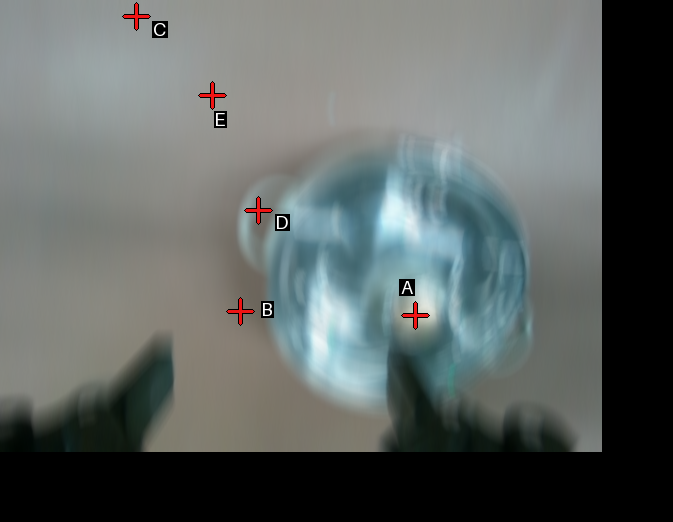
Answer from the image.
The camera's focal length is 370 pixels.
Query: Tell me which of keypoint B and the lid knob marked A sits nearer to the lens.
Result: the lid knob marked A
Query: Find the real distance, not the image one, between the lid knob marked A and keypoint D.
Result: 23.7 centimetres
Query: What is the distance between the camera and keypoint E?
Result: 41.6 centimetres
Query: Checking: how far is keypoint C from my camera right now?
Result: 39.6 centimetres
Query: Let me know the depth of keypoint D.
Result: 44.8 centimetres
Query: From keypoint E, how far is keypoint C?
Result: 11.4 centimetres
